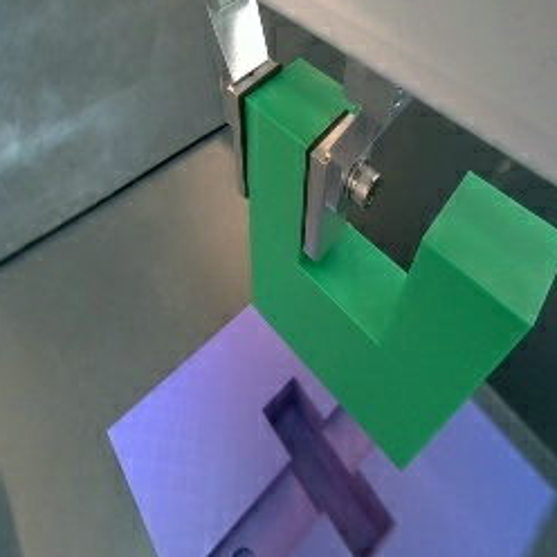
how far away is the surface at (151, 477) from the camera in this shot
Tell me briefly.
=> Around 0.242 m.
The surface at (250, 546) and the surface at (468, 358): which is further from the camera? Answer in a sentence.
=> That would be the surface at (250, 546).
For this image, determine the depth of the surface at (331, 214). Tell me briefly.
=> Close to 0.131 m.
